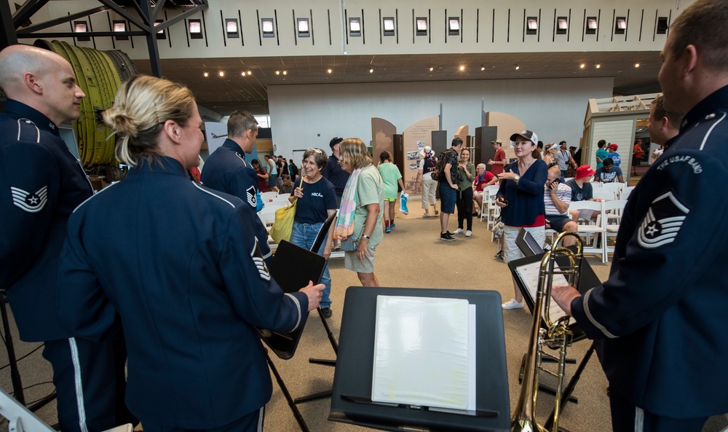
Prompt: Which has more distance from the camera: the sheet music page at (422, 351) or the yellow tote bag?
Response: yellow tote bag

